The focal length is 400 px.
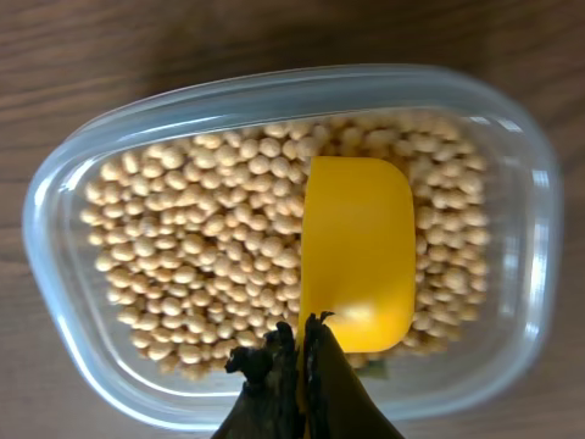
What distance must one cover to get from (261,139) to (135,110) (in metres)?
0.039

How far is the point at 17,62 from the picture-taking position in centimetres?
17.0

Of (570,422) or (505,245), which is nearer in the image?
(505,245)

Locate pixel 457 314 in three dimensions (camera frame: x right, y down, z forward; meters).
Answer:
(0.063, 0.036, 0.151)

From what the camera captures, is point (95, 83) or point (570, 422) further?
point (570, 422)

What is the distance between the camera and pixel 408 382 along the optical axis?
0.146m

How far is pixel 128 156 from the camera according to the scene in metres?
0.128

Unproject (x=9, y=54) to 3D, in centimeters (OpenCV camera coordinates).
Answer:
(-12.4, -7.2, 16.9)

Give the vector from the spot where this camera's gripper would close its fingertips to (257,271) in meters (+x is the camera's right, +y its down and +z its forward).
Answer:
(-0.011, -0.015, 0.052)

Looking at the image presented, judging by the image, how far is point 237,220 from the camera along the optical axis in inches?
5.45

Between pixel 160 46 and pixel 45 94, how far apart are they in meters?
0.058

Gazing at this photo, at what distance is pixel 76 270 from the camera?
5.27 inches

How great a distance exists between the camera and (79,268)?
0.135 metres

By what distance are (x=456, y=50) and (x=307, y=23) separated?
0.062 metres

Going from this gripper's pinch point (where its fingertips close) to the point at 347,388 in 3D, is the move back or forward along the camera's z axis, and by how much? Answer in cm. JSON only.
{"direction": "back", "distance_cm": 2.8}

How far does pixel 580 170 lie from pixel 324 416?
181 mm

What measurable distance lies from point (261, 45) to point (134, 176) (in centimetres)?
7.8

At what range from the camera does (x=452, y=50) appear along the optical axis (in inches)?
6.41

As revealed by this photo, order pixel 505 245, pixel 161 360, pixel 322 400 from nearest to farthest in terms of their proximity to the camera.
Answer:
1. pixel 322 400
2. pixel 505 245
3. pixel 161 360

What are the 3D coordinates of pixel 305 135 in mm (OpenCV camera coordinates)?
(4, -27, 130)

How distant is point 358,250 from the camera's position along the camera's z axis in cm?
11.6

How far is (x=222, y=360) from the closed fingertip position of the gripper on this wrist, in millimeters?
72

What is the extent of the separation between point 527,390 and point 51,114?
0.957 ft

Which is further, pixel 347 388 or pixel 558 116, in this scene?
pixel 558 116

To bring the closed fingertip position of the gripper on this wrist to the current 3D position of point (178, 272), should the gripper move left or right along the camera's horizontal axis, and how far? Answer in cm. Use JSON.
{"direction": "left", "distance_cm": 4.1}

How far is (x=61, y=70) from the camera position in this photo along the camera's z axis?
0.560 feet

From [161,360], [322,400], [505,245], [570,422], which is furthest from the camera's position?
[570,422]
